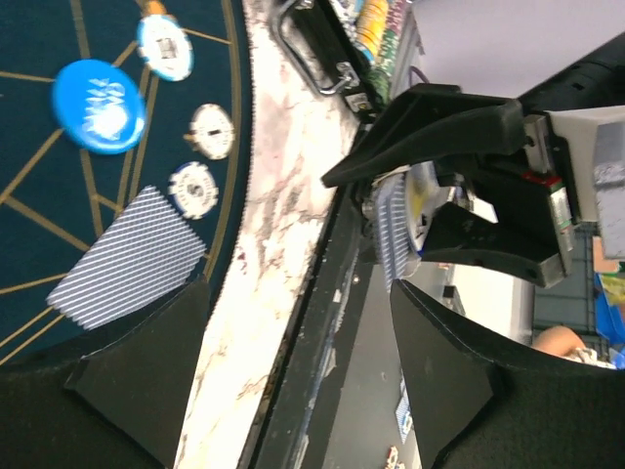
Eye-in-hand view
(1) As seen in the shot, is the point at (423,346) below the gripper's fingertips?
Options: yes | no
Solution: yes
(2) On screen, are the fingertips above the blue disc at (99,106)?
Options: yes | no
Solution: no
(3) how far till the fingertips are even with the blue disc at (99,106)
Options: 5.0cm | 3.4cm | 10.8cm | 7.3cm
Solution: 10.8cm
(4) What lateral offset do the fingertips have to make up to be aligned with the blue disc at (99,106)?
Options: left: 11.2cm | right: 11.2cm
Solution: left: 11.2cm
